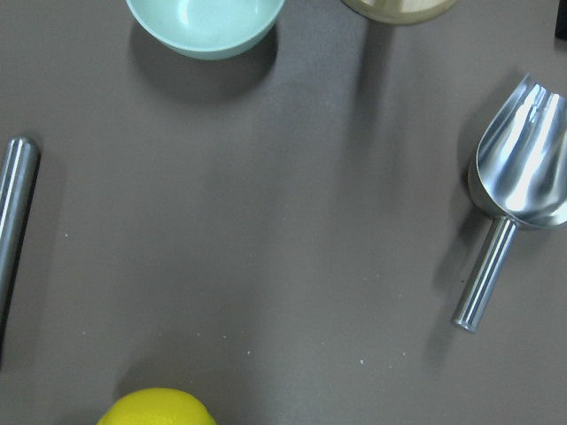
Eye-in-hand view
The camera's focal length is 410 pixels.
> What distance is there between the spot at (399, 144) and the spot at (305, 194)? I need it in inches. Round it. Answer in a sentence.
My estimate is 4 inches.
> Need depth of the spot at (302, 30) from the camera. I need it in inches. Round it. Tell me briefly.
15 inches or so.
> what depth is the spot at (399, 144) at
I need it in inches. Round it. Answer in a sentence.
The depth is 15 inches.
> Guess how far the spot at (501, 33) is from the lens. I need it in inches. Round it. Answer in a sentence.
I'd estimate 15 inches.
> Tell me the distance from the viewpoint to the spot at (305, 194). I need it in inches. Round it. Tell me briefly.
Depth: 14 inches.
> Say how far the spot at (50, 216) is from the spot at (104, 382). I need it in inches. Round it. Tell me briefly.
6 inches
